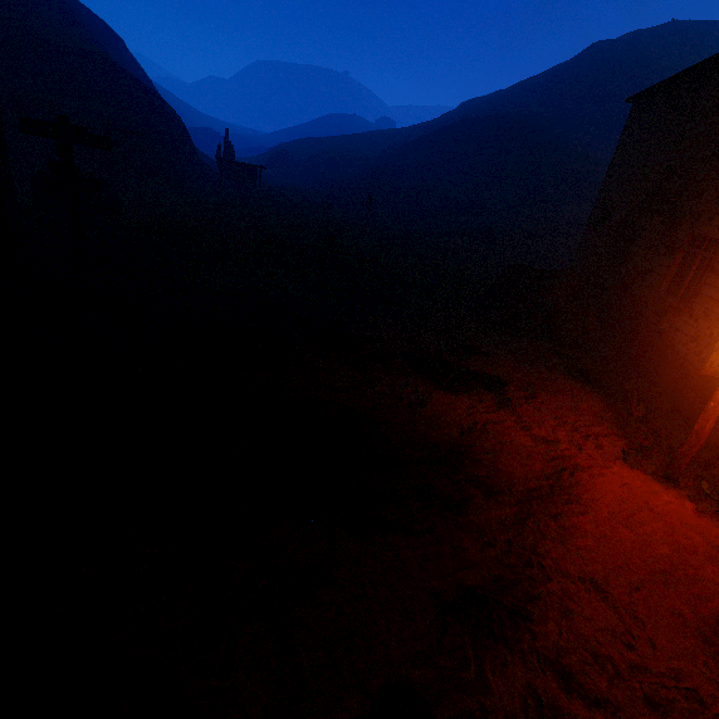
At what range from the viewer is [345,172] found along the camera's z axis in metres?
46.4

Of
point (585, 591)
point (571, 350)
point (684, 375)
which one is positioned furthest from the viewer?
point (571, 350)

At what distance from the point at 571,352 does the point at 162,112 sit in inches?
1271

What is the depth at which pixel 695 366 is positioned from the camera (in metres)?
7.81

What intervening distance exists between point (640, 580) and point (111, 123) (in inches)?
1203

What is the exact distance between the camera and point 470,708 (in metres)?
3.04

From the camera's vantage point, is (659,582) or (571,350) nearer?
(659,582)

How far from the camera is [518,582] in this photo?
4.09m

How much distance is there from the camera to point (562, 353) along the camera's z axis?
33.8ft

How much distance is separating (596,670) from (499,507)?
1762mm

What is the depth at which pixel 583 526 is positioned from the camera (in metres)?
4.94

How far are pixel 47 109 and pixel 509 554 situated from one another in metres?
28.9

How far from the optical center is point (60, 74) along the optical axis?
77.3ft

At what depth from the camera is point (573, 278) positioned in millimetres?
11078

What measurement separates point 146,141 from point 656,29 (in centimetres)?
5728

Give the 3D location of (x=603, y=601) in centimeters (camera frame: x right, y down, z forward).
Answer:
(244, 240, 406)

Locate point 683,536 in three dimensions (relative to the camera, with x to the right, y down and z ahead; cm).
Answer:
(406, 221, 509)

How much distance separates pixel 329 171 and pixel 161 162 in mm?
26874

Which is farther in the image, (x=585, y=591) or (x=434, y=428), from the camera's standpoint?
(x=434, y=428)

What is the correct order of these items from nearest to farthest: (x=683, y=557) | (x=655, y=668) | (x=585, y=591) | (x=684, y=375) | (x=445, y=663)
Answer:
(x=445, y=663)
(x=655, y=668)
(x=585, y=591)
(x=683, y=557)
(x=684, y=375)

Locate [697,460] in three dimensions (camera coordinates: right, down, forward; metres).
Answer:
(5.44, 1.62, 6.51)

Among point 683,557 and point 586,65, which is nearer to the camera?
point 683,557

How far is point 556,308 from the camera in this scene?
35.0 feet
